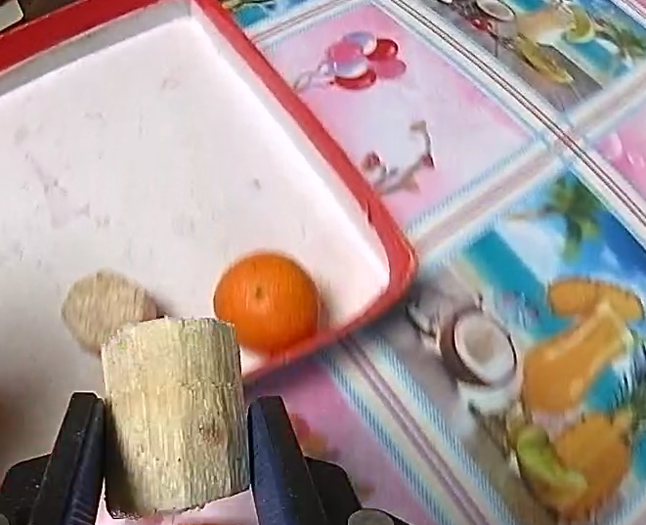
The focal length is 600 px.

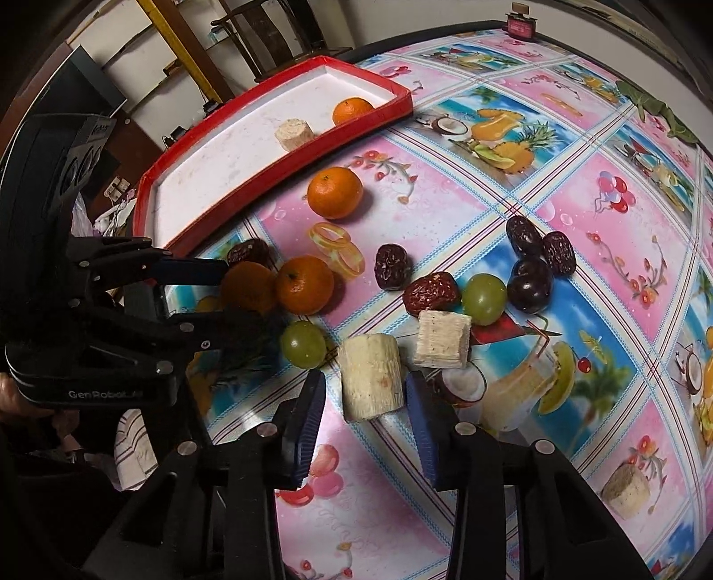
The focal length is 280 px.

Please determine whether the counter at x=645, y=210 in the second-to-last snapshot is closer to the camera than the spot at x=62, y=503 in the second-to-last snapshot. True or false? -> false
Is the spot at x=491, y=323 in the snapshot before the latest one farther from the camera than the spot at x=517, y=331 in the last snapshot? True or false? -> true
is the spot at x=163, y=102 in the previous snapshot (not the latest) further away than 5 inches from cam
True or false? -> true
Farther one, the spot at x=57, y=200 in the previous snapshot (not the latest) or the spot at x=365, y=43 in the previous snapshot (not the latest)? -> the spot at x=365, y=43 in the previous snapshot (not the latest)
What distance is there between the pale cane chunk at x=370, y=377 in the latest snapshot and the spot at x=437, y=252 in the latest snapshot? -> approx. 3.4 inches
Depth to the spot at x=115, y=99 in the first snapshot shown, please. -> approx. 10.7 inches
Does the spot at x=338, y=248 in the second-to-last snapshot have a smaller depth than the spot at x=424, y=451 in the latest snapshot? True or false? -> false
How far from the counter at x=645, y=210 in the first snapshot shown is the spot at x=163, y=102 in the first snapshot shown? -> approx. 9.4 inches
